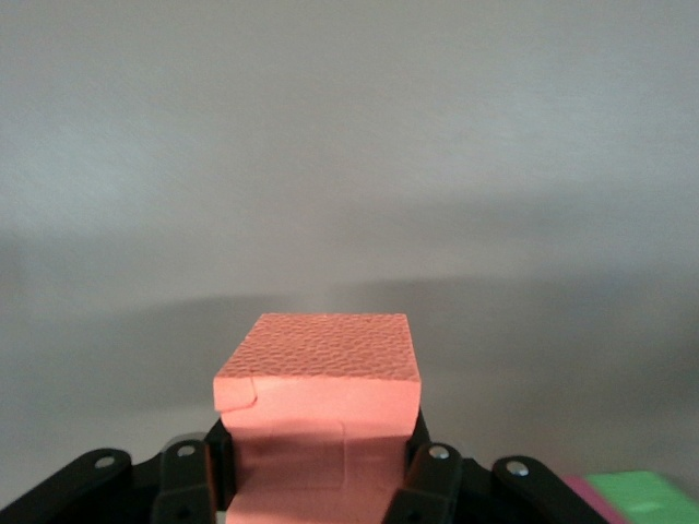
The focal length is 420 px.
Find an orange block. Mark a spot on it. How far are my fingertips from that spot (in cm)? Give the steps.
Where the fingertips would meet: at (326, 426), depth ≈ 16.4 cm
Orange block: at (317, 393), depth ≈ 12.4 cm
Ahead = object depth - fingertip depth = 12.4 - 16.4 = -4.0 cm
Right of the fingertips ≈ 0.0 cm
Down from the fingertips ≈ -2.5 cm
Total distance = √(ahead² + right² + down²) = √((-4.0)² + 0.0² + (-2.5)²) = 4.7 cm
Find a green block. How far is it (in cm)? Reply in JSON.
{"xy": [644, 497], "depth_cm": 31.3}
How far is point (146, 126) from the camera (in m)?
0.254
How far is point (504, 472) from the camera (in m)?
0.106
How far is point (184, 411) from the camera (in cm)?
28.8
